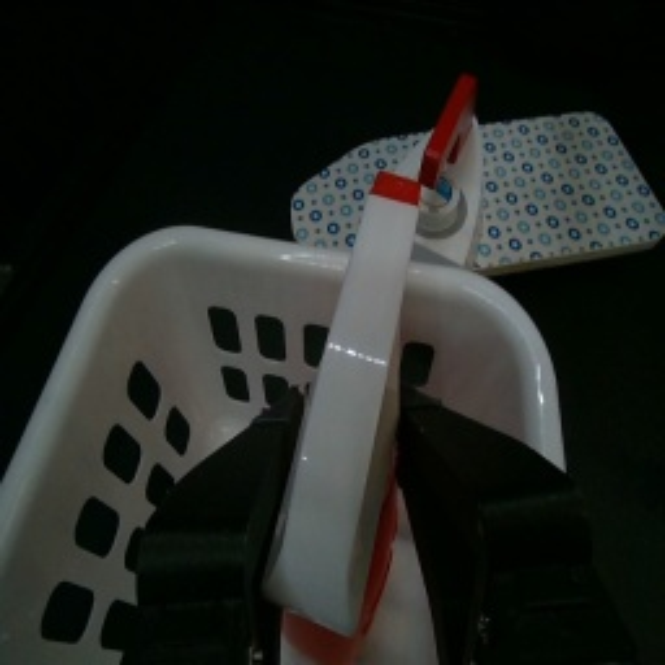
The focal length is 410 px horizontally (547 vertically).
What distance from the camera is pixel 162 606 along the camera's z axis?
69mm

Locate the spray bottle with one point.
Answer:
[364, 351]

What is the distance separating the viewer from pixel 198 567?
0.227ft

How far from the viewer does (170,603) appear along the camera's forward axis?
0.227ft

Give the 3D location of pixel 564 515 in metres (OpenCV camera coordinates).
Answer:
(0.041, 0.024, 0.072)

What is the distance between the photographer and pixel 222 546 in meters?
0.070

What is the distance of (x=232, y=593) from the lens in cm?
6.9

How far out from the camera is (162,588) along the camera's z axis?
0.226 ft

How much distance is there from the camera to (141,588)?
2.71 inches

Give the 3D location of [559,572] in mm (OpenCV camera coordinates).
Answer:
(40, 32, 72)

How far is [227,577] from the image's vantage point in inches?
2.72
